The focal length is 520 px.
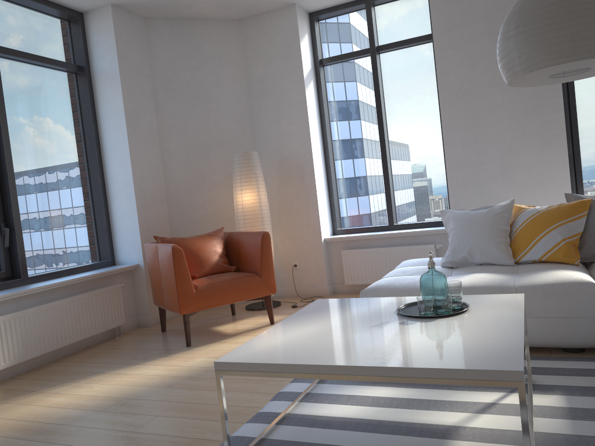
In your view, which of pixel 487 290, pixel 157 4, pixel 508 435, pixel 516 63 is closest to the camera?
pixel 508 435

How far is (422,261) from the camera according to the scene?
4.01 meters

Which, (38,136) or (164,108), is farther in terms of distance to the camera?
(164,108)

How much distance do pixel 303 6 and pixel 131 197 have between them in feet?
8.57

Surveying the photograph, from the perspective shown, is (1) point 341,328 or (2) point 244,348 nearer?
(2) point 244,348

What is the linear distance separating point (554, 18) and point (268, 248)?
9.09ft

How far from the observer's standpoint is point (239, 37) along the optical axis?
5.46 metres

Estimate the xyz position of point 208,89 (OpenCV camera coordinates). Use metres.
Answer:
(-0.93, -1.38, 5.35)

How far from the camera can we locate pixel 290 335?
7.28 ft

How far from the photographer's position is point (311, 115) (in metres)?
5.32

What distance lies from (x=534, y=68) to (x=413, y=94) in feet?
10.2

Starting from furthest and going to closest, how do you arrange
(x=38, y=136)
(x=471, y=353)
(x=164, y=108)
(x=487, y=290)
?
1. (x=164, y=108)
2. (x=38, y=136)
3. (x=487, y=290)
4. (x=471, y=353)

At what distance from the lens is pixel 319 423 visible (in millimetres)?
2318

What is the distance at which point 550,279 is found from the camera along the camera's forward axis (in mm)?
2883

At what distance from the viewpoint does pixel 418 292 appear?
3.12 meters

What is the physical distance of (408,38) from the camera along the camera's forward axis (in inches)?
206

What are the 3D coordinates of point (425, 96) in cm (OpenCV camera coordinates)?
(129, -128, 522)

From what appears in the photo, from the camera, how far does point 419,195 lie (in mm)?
5330

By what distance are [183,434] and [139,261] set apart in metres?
2.69

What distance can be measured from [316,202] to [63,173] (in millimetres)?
2408

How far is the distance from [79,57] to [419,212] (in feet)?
12.0

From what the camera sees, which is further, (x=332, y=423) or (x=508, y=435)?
(x=332, y=423)

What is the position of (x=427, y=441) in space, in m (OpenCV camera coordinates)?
(0.52, 0.87, 2.05)
